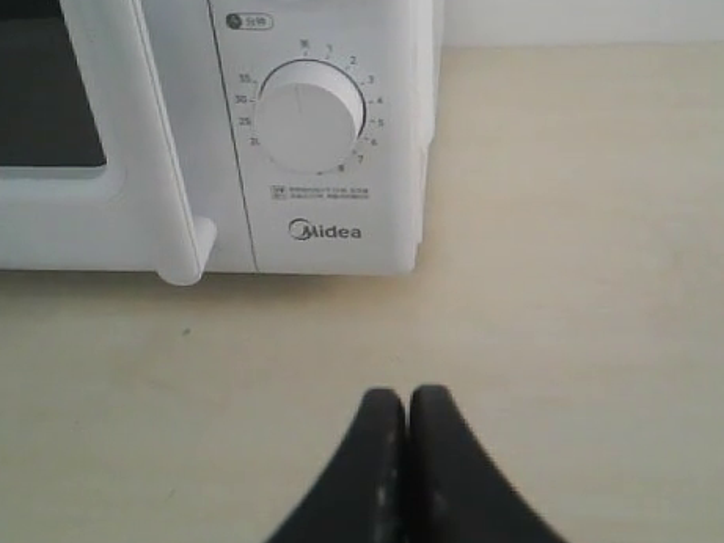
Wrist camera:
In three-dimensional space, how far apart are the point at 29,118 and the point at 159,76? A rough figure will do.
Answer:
7 cm
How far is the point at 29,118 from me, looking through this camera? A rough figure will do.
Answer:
36 cm
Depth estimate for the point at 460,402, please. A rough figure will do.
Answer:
34 cm
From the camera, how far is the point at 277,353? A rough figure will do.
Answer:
37 cm
